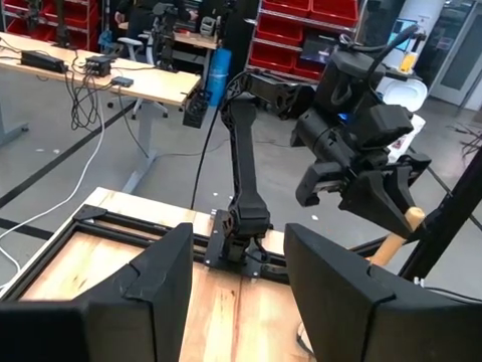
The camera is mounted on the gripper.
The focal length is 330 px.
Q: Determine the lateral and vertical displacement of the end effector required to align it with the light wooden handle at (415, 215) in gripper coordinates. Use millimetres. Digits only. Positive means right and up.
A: (+199, -89)
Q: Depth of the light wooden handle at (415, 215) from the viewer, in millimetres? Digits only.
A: 332
